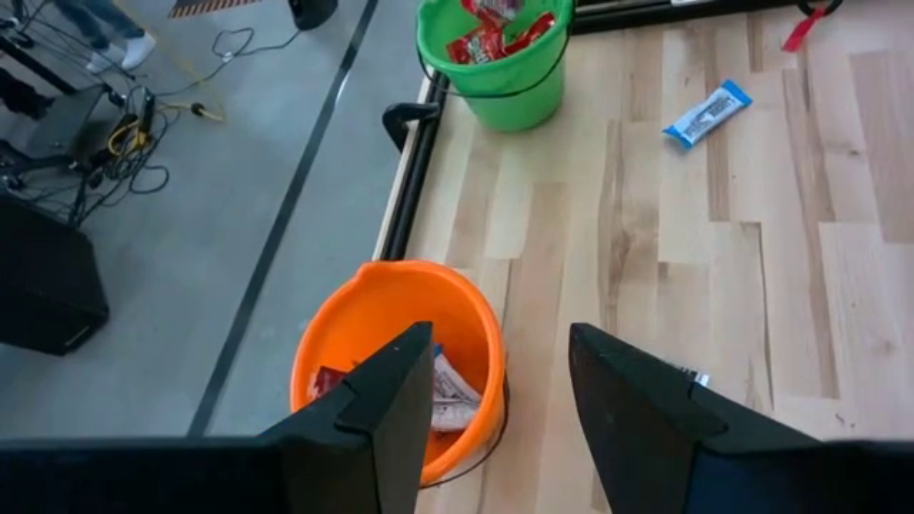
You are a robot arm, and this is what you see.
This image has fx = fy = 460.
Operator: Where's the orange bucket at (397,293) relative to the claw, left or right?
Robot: left
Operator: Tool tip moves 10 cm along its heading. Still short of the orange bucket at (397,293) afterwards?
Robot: yes
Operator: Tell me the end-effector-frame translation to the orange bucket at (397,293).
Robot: left: 6.5 cm, down: 10.4 cm and forward: 26.4 cm
